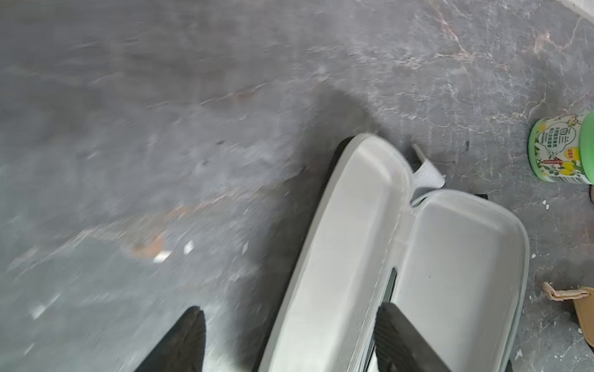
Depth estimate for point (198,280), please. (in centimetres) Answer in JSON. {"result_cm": 17.4}
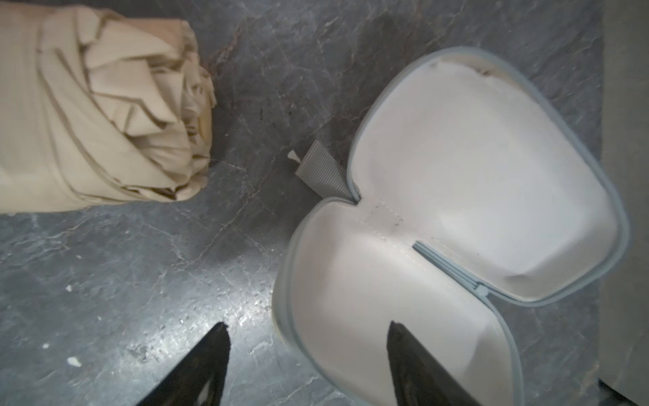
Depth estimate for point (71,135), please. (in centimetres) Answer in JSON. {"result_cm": 6.9}
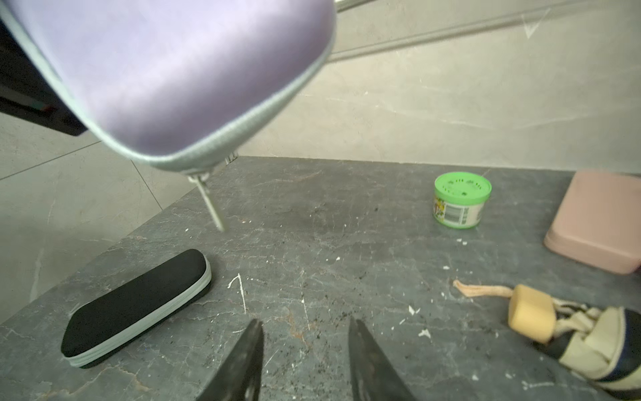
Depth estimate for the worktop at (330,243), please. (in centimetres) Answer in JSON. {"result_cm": 35.5}
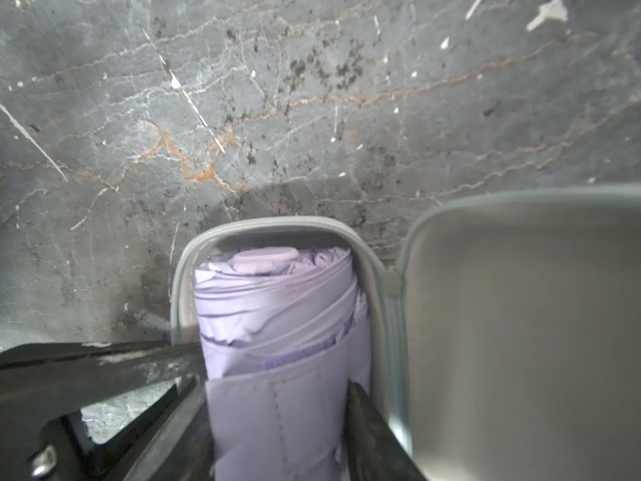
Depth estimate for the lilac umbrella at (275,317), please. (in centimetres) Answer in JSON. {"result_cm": 7.4}
